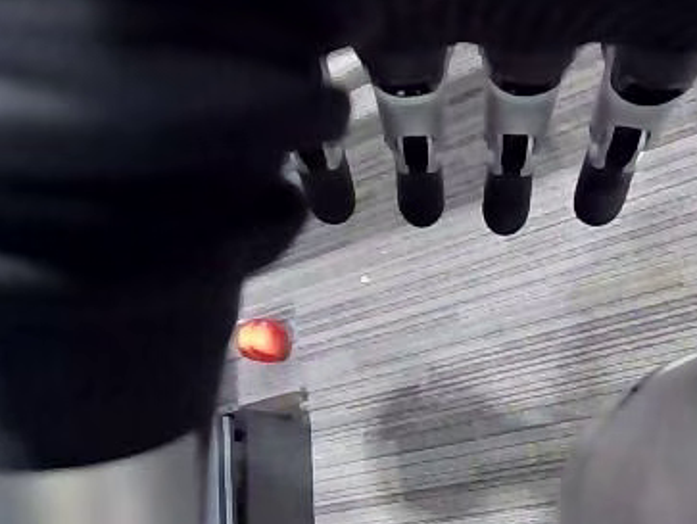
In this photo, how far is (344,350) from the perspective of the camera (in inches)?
26.30

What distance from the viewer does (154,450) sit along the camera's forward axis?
0.069 m

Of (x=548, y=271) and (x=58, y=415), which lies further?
(x=548, y=271)

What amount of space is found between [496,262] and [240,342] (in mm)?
313

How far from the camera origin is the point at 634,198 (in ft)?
1.816

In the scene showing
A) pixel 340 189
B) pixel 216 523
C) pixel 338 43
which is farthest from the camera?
pixel 216 523

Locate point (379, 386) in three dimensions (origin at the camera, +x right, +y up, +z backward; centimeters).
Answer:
(3.4, -13.7, -62.9)

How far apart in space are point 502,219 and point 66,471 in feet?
0.512

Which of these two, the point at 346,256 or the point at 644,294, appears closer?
the point at 644,294

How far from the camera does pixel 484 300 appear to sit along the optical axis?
59.5 cm

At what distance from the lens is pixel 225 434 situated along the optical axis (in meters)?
0.541

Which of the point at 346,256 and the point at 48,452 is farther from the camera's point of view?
the point at 346,256

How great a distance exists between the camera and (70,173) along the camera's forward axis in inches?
2.01

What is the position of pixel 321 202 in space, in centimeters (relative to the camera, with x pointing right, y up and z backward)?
(-0.7, 1.7, -18.1)

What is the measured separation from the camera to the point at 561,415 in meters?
0.518

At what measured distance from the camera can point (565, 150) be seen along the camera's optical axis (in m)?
0.601

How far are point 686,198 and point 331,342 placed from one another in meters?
0.404

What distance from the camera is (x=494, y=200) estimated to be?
0.185 meters

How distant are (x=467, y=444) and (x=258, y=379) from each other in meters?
0.285

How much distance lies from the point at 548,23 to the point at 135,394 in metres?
0.068

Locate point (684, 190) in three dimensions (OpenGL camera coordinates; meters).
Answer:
(0.321, 0.069, -0.534)

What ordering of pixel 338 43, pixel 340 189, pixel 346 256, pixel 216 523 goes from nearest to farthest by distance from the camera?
pixel 338 43 → pixel 340 189 → pixel 216 523 → pixel 346 256

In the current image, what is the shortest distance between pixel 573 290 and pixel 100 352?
549mm
